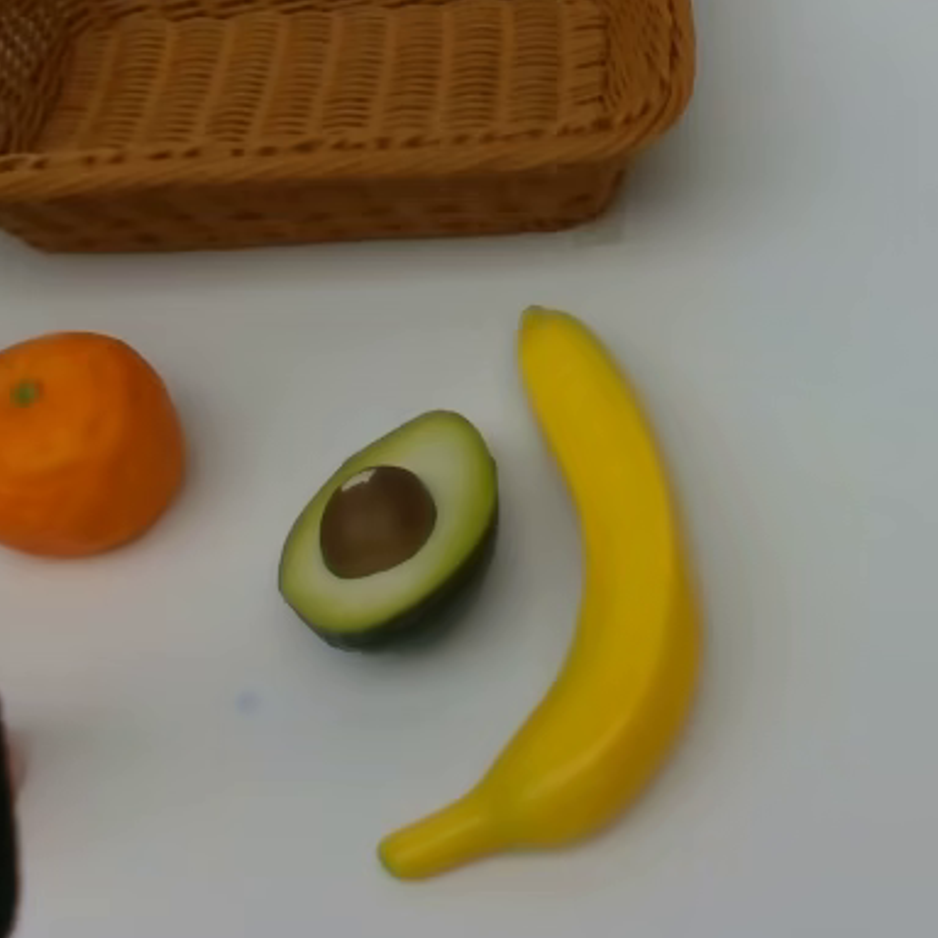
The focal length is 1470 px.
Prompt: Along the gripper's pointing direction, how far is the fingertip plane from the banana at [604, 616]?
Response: ~25.2 centimeters

